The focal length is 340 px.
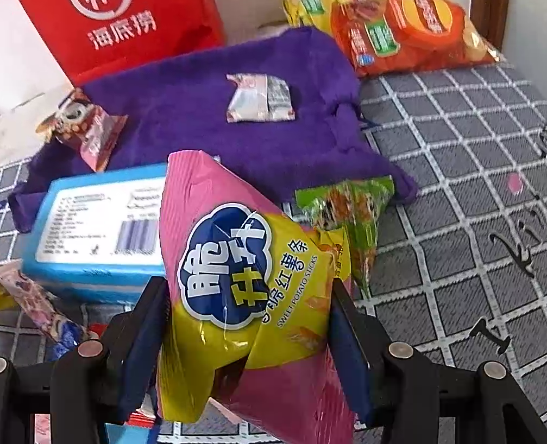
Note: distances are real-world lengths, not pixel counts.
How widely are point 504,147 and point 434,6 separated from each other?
18.7cm

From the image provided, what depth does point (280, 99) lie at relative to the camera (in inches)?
11.91

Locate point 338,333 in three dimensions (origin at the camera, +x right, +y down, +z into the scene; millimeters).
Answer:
(20, 34, 96)

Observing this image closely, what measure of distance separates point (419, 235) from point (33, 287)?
0.29 meters

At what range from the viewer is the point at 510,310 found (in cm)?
17.6

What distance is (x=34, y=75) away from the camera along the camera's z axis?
1.482 feet

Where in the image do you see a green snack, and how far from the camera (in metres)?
(353,210), 0.185 metres

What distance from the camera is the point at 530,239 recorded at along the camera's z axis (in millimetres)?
198

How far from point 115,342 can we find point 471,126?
0.32 metres

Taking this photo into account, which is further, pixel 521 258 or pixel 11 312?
pixel 11 312

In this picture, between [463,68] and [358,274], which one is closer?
[358,274]

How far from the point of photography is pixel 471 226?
21.5cm

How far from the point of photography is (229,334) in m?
0.09

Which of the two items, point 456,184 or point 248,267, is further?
point 456,184

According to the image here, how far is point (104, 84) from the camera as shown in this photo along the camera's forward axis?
0.37 m

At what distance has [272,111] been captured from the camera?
0.30 metres

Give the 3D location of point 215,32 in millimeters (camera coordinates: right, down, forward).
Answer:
(-69, -238, 369)

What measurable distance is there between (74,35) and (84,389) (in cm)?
43.5
